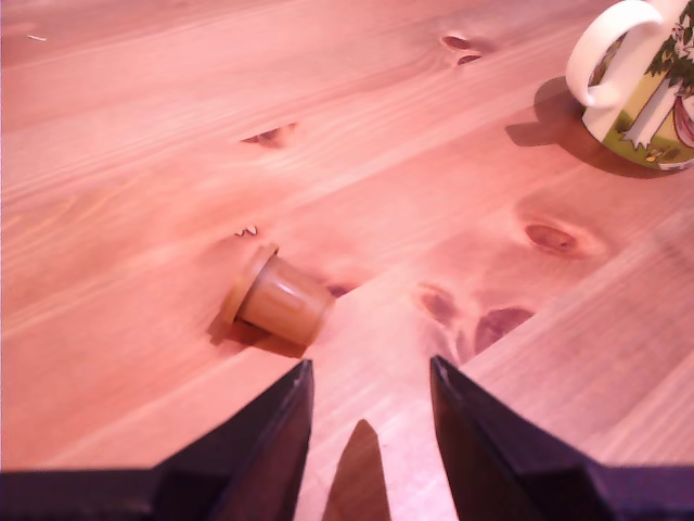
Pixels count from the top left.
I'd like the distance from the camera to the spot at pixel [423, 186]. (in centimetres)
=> It's roughly 22.7 cm from the lens.
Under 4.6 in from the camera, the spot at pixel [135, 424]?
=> no
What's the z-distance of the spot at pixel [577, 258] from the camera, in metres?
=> Its depth is about 0.214 m.
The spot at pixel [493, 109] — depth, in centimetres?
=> Its depth is about 26.9 cm.
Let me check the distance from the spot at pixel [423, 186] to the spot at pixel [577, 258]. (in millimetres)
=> It's about 74 mm.
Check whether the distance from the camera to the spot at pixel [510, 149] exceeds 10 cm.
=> yes
